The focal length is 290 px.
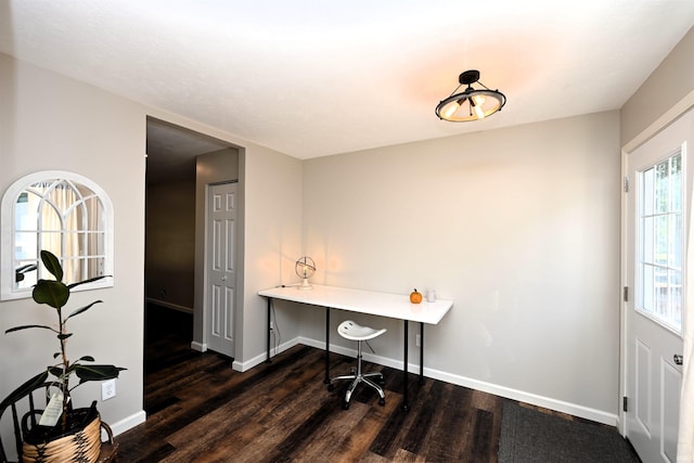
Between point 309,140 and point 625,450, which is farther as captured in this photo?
point 309,140

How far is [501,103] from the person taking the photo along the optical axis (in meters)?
1.69

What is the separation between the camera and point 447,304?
284 cm

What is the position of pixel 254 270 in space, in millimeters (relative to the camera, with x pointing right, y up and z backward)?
(-1050, -442, -3301)

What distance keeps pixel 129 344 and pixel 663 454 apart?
3519 millimetres

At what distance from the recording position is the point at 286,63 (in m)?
1.74

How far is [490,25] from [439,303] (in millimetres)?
2269

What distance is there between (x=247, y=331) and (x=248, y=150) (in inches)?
78.6

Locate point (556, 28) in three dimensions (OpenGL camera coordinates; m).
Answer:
(1.02, 0.99, -1.42)

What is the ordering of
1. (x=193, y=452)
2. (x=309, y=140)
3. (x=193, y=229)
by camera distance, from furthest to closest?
(x=193, y=229)
(x=309, y=140)
(x=193, y=452)

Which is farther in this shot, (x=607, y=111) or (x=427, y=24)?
(x=607, y=111)

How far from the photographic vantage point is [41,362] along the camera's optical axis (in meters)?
1.81

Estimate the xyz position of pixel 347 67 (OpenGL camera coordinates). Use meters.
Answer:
(0.00, 1.00, -1.77)

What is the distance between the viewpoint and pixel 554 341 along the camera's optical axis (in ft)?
8.20

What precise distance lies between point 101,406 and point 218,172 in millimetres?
2468

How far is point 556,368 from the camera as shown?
8.16 ft

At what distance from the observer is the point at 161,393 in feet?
8.86

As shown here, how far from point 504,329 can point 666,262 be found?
1293mm

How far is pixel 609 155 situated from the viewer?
91.4 inches

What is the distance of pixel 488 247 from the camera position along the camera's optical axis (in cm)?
278

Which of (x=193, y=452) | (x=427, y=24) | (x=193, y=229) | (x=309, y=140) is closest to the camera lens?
(x=427, y=24)

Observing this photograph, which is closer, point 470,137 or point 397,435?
point 397,435

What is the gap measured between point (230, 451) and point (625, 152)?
141 inches
